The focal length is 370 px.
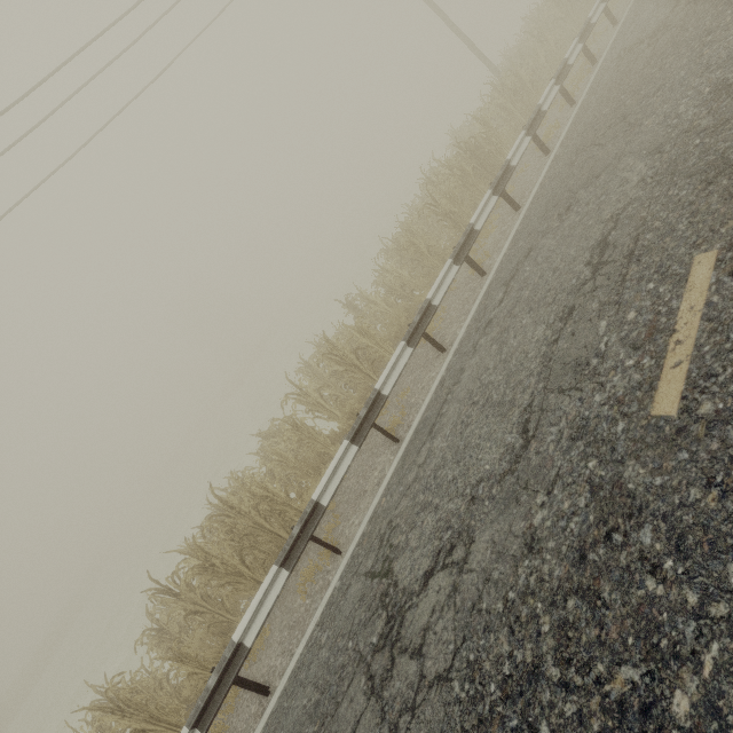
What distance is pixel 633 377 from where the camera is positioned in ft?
10.7

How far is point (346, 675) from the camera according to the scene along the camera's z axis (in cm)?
395

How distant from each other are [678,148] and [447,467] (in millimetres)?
5011

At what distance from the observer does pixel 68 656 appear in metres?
30.1

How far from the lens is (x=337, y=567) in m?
5.65

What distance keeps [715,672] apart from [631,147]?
6.57 meters

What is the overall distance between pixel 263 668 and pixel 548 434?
566cm

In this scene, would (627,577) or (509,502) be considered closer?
(627,577)

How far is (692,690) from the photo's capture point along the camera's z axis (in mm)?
1916

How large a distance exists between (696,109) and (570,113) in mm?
5502

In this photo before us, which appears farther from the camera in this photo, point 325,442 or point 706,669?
point 325,442

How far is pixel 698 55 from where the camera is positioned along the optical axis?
562cm

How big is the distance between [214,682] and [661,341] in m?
6.37

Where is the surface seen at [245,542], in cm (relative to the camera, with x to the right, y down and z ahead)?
(-230, 335, 699)

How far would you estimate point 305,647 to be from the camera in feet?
16.1

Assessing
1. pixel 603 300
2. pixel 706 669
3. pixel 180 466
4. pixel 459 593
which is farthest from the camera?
pixel 180 466

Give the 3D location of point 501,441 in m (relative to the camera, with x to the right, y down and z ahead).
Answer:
(1.51, 0.84, 4.12)

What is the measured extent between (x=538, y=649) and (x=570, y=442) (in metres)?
1.66

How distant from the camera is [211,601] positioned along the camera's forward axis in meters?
7.18

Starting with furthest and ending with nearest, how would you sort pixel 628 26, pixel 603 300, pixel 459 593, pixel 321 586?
pixel 628 26 > pixel 321 586 > pixel 603 300 > pixel 459 593

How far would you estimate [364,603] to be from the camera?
441 cm

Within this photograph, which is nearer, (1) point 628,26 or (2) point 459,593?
(2) point 459,593
